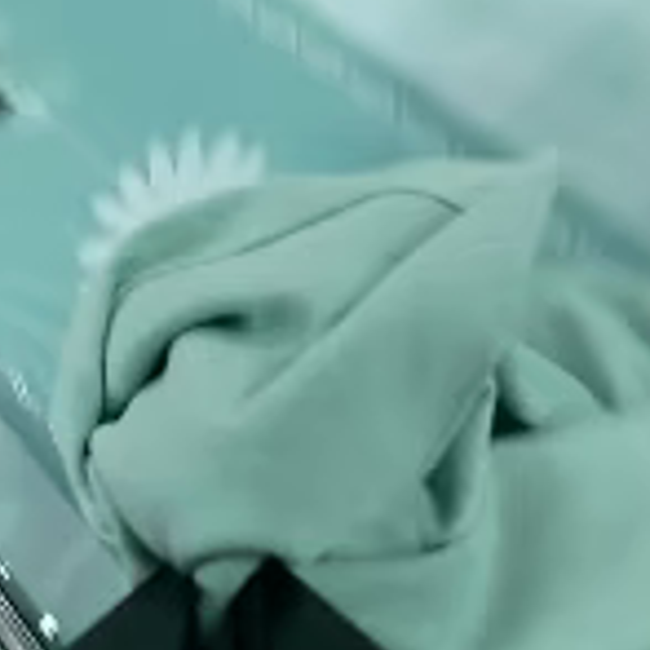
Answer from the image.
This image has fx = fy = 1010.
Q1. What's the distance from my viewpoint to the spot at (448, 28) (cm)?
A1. About 47.6 cm

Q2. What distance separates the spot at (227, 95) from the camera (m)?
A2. About 0.507 m

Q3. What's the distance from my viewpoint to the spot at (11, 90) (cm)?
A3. About 55.6 cm

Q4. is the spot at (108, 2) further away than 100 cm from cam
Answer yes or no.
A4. No

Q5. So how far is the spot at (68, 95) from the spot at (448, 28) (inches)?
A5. About 8.0 in

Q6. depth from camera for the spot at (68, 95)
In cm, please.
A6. About 54.1 cm

